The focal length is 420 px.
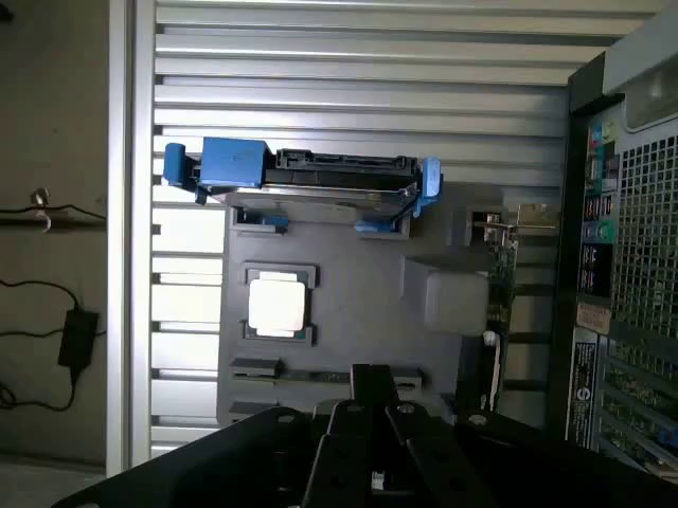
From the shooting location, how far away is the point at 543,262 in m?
0.33

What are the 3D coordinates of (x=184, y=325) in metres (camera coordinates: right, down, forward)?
(-0.127, 0.055, 0.344)

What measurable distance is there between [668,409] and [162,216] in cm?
37.4

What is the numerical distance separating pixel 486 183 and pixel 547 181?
0.161ft

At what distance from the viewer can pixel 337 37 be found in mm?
332

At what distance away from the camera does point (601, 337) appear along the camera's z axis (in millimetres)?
313

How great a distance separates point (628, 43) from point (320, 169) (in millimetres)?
212

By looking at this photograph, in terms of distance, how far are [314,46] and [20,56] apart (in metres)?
1.35

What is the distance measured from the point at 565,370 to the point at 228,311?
10.51 inches

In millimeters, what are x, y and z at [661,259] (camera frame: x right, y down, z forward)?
(183, 0, 233)

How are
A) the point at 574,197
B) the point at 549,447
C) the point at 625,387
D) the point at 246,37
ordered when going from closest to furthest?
the point at 549,447, the point at 625,387, the point at 574,197, the point at 246,37

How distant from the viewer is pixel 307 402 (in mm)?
334

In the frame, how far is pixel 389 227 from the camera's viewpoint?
295 millimetres

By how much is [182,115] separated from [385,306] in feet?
0.74

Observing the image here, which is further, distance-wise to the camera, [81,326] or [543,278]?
[81,326]

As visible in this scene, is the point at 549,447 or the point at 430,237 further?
the point at 430,237

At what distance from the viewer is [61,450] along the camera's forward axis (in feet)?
4.09

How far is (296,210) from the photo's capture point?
0.804 feet

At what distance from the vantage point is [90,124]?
121.8 cm

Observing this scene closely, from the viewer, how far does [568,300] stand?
0.32m

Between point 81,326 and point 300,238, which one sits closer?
point 300,238

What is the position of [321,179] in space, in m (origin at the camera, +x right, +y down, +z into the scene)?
(-0.007, -0.034, 0.179)

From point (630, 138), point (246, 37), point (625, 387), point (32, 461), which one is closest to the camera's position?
point (630, 138)
